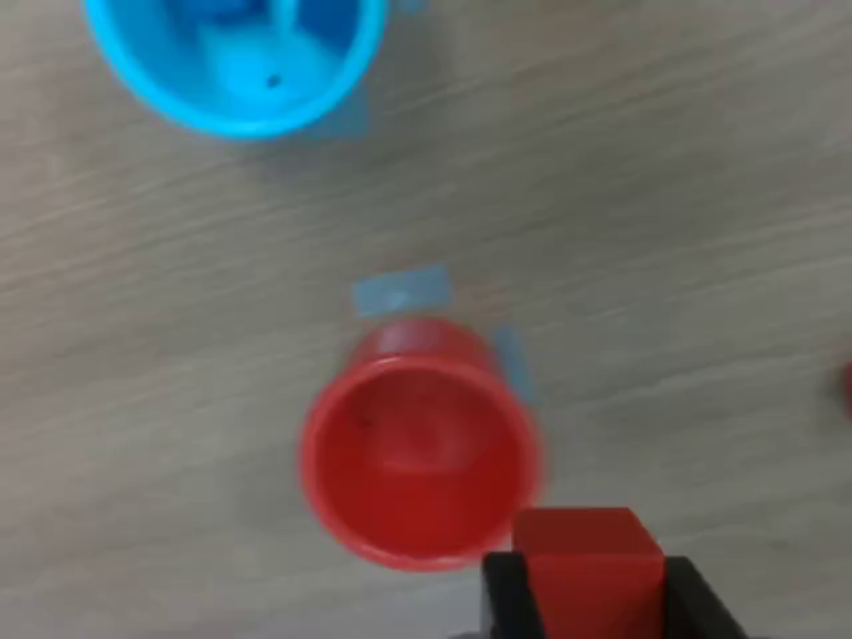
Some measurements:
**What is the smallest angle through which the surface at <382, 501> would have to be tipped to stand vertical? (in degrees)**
3

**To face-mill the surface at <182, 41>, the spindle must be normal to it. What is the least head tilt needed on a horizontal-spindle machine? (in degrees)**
12

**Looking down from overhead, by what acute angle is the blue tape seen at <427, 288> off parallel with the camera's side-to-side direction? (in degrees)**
10

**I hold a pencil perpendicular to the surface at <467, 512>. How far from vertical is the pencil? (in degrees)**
85

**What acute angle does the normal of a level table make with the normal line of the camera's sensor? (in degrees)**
18

